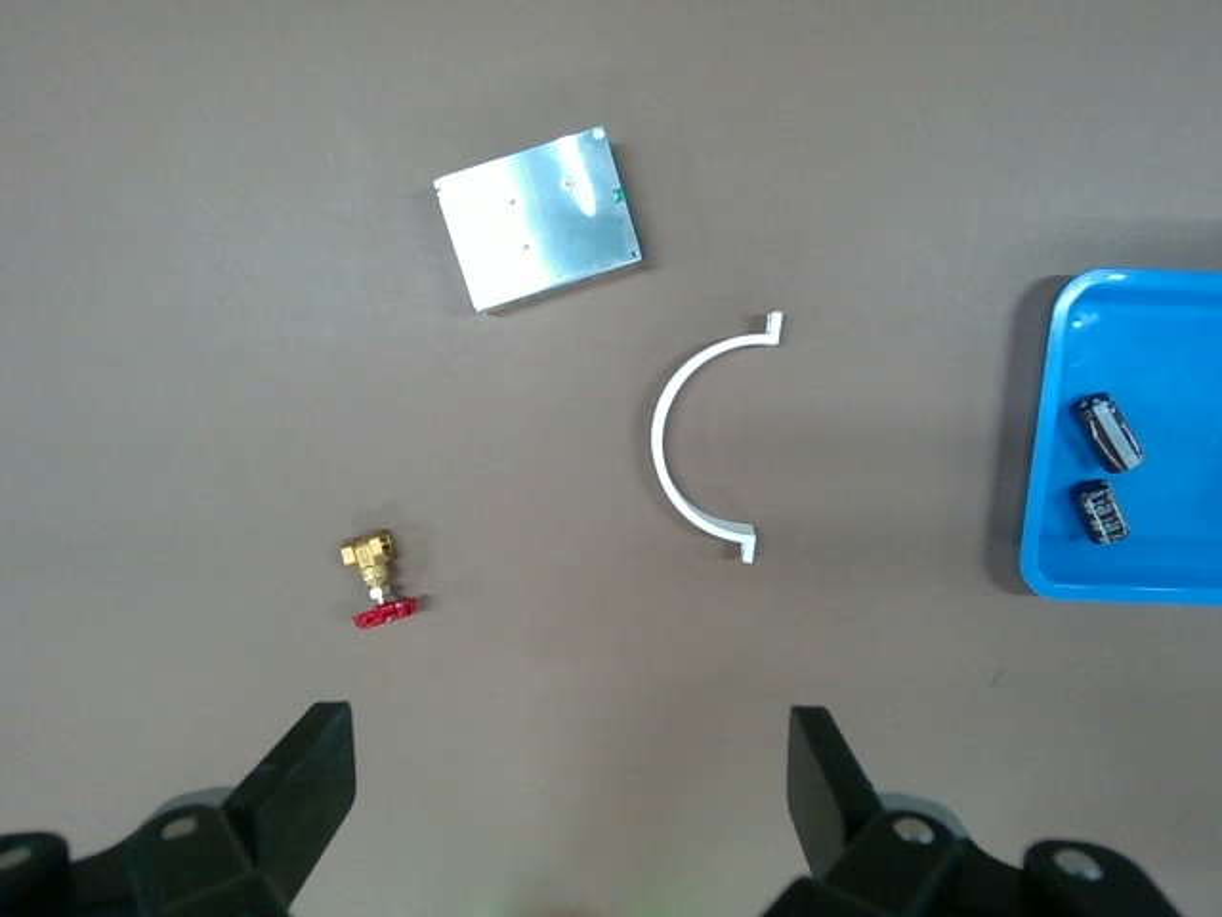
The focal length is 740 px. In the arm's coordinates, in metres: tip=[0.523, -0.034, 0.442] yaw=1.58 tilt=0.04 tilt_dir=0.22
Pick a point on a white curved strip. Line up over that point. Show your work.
White curved strip: at (739, 533)
Going straight down, the gripper lands at: (600, 471)
Offset right in the picture ~ 0.112 m
Offset up in the picture ~ -0.050 m
Picture right, in the arm's axes = (cos(yaw), sin(yaw)) = (cos(1.58), sin(1.58)) = (-0.009, 1.000)
Picture up, in the arm's axes = (-sin(yaw), cos(yaw)) = (-1.000, -0.009)
Move = offset right * picture right + offset up * picture up = 0.112 * (-0.009, 1.000) + (-0.050) * (-1.000, -0.009) = (0.049, 0.112) m
New position = tip + move = (0.523, -0.034) + (0.049, 0.112) = (0.572, 0.078) m
Distance to move = sqrt(0.049**2 + 0.112**2) = 0.122 m
Lined up to begin with (within 0.02 m)? 0.122 >= 0.02, so no
